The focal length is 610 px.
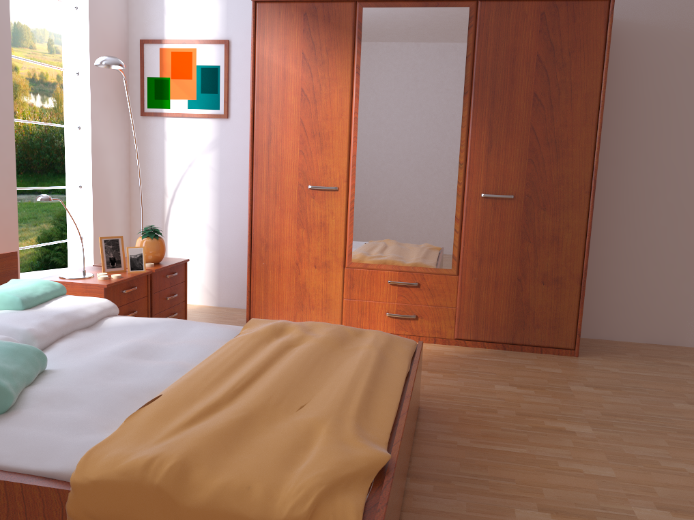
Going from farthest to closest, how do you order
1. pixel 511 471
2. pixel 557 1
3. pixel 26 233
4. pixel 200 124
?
pixel 26 233 → pixel 200 124 → pixel 557 1 → pixel 511 471

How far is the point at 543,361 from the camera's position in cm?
339

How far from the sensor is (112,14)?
4.01 meters

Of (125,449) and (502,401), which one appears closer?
(125,449)

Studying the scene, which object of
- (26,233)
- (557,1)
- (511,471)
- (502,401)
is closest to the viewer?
(511,471)

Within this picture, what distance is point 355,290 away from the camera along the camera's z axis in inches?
146

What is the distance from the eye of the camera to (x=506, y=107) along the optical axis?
11.1 feet

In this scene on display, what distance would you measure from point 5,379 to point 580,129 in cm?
297

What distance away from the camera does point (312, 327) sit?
261cm

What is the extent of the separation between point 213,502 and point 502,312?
8.37ft

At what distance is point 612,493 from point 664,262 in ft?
7.31

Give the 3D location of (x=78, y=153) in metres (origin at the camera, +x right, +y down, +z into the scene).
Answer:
(-1.72, -0.69, 3.89)

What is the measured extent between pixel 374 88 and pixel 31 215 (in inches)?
145

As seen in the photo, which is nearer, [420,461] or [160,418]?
[160,418]

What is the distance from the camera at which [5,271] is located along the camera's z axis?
285 centimetres

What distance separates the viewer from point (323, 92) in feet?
11.7

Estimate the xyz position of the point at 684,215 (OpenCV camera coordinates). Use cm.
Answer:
(208, -27, 372)

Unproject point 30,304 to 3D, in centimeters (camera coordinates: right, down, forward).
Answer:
(-130, 18, 249)

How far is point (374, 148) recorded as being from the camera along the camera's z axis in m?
3.54

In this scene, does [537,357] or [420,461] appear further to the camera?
[537,357]

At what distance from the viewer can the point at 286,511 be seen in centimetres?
127

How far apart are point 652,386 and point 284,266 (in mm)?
2137

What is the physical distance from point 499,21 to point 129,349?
257 cm
